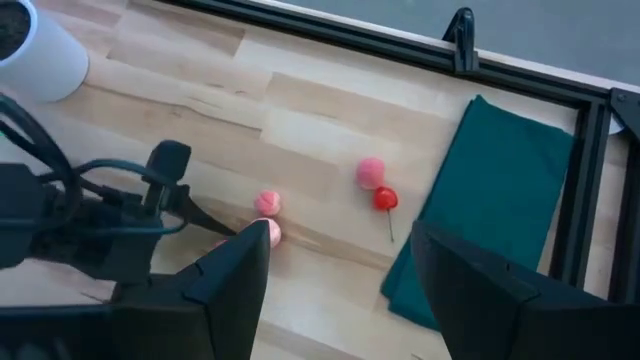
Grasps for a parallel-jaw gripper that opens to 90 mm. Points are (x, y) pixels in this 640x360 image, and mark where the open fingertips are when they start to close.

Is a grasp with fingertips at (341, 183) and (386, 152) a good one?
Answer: Yes

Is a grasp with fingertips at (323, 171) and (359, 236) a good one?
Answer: No

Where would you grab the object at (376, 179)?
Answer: [[363, 152], [396, 219]]

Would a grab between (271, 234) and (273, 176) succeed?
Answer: Yes

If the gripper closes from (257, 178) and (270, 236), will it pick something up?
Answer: Yes

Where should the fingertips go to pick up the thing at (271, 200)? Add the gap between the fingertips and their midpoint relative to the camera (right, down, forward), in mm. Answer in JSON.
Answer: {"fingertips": [[257, 221], [282, 186]], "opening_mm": 46, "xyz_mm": [-52, 26, 347]}

